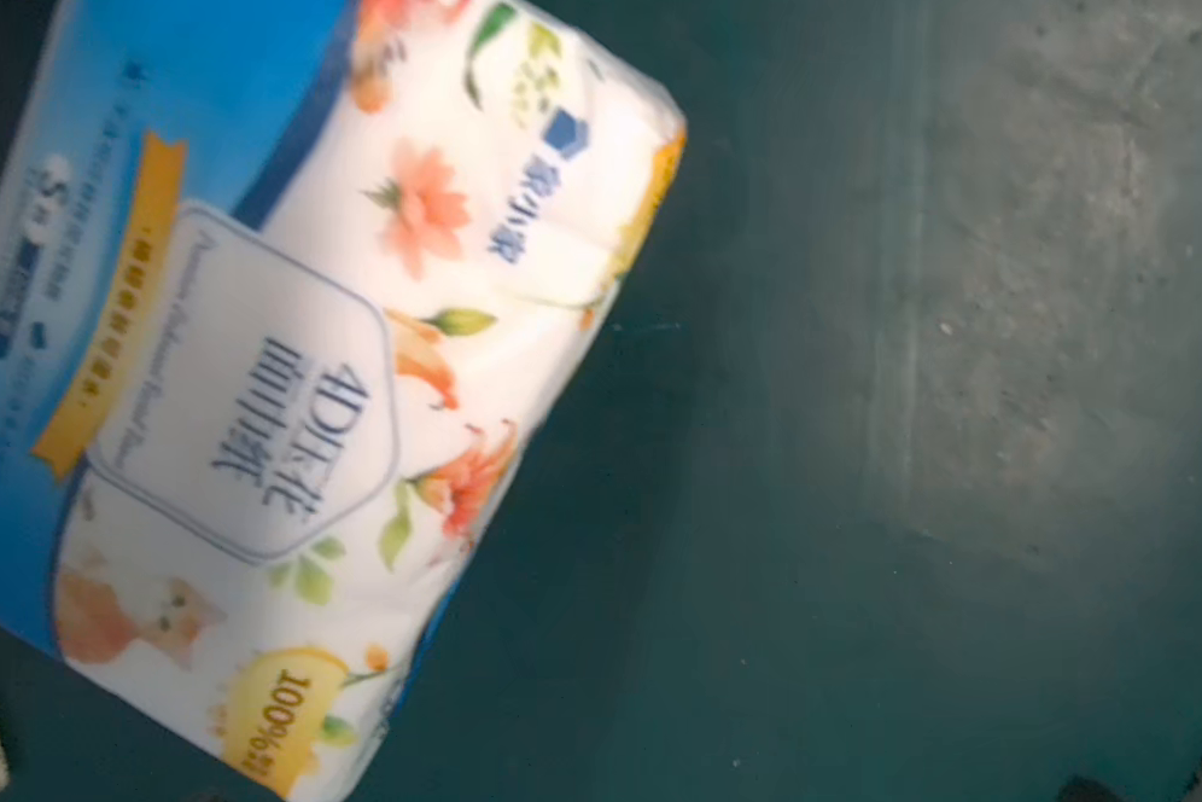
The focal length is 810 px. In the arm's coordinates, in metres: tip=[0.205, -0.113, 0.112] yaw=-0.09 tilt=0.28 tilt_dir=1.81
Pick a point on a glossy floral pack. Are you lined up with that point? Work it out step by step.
Glossy floral pack: pixel (334, 184)
Spot straight below the gripper: (681, 455)
Offset right in the picture ≈ -0.042 m
Offset up in the picture ≈ 0.063 m
Picture right, in the arm's axes = (cos(yaw), sin(yaw)) = (cos(-0.09), sin(-0.09)) = (0.996, -0.090)
Picture up, in the arm's axes = (-sin(yaw), cos(yaw)) = (0.090, 0.996)
Move = offset right * picture right + offset up * picture up = -0.042 * (0.996, -0.090) + 0.063 * (0.090, 0.996) = (-0.036, 0.067) m
New position = tip + move = (0.205, -0.113) + (-0.036, 0.067) = (0.169, -0.046) m
Length of the move = sqrt((-0.036)^2 + 0.067^2) = 0.076 m
Lined up (within 0.02 m)? 0.076 >= 0.02, so no
